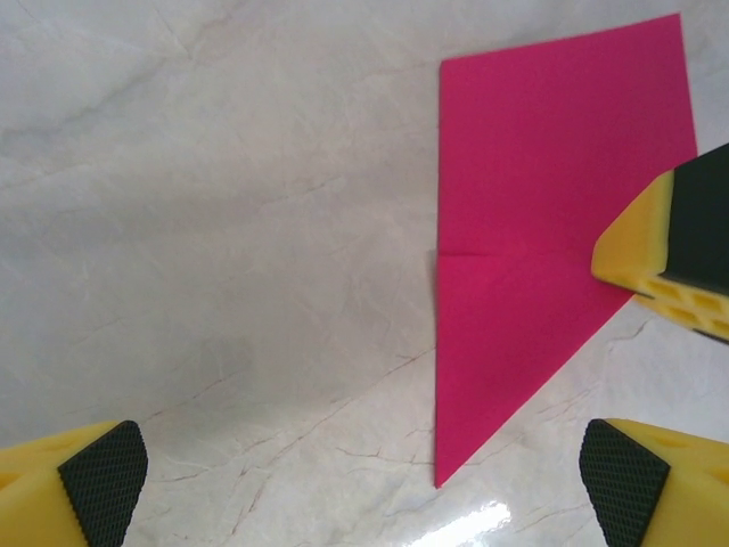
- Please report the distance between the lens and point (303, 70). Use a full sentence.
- From the viewpoint of this photo, point (303, 70) is 19.2 centimetres away.
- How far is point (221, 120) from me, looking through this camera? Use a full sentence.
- The distance from the camera to point (221, 120) is 17.6 centimetres.
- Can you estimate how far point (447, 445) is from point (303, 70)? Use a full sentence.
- The real-world distance between point (303, 70) and point (447, 445) is approximately 16.8 centimetres.
